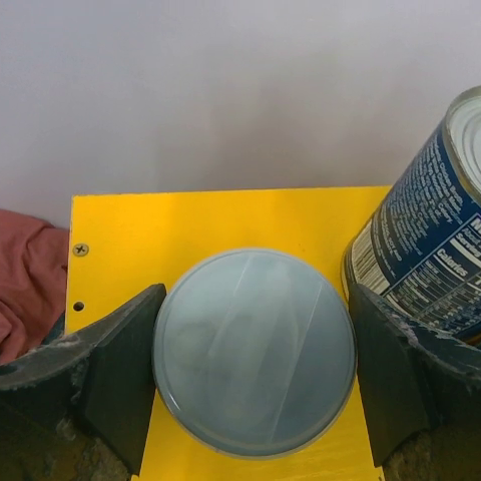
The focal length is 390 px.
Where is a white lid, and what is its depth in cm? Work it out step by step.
Location: (254, 343)
Edges: (254, 250), (254, 456)
Span in pixels = 456 - 250 = 206 px
True span ≈ 6.3 cm
Depth = focal length × true span / span in pixels = 390 × 6.3 / 206 = 11.9 cm
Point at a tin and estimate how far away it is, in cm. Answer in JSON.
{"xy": [468, 246], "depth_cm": 13.8}
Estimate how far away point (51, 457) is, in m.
0.068
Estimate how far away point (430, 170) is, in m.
0.148
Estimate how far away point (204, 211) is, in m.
0.234
